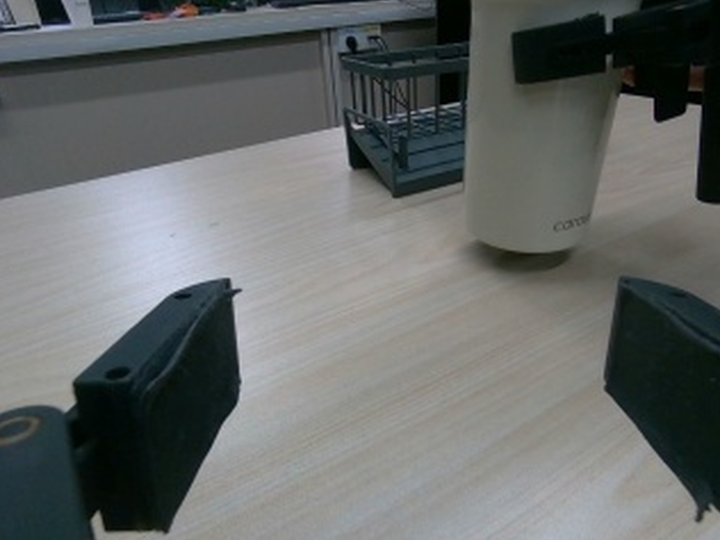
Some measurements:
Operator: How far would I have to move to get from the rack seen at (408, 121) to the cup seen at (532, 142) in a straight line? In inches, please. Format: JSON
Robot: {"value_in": 8.9}
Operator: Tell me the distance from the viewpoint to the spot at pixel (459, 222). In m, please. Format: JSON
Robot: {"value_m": 0.378}
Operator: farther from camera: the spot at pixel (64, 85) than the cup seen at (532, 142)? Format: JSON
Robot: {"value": true}
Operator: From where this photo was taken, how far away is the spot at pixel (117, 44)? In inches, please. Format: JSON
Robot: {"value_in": 55.9}
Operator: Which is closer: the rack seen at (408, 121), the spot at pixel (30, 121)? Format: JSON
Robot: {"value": "rack seen at (408, 121)"}
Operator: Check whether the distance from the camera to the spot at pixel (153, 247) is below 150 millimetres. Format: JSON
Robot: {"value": false}
